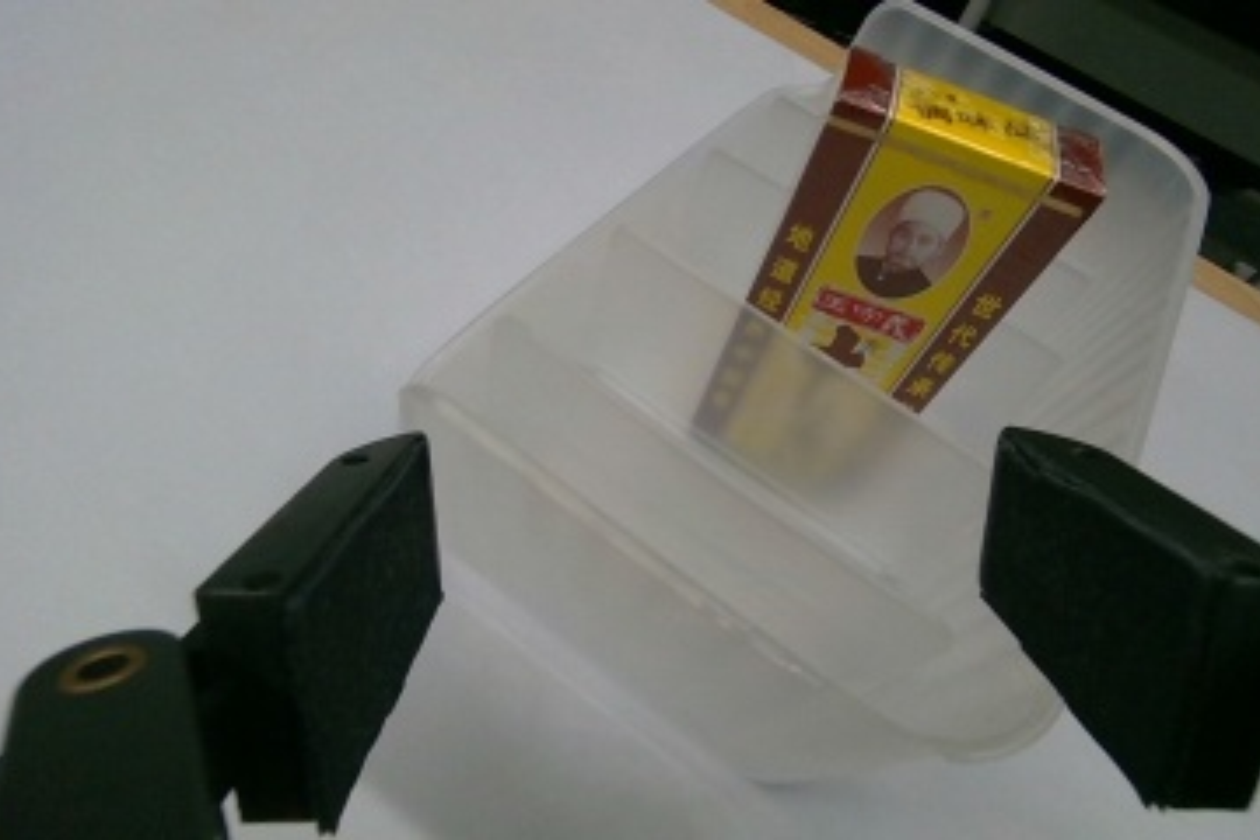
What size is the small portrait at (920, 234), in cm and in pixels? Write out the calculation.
Real size ≈ 2.9 cm
Edge pixels: (868, 287), (957, 197)
Size in the image = √((957 − 868)² + (287 − 197)²) = 127 px
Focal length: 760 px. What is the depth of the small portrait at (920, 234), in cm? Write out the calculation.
Distance from the camera = focal length × real size / size in the image = 760 × 2.9 / 127 = 17.4 cm
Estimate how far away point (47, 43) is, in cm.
29.1
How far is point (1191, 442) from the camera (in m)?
0.311
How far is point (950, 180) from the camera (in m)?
0.161
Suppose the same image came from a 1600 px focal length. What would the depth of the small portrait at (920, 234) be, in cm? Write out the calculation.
Distance from the camera = focal length × real size / size in the image = 1600 × 2.9 / 127 = 36.5 cm
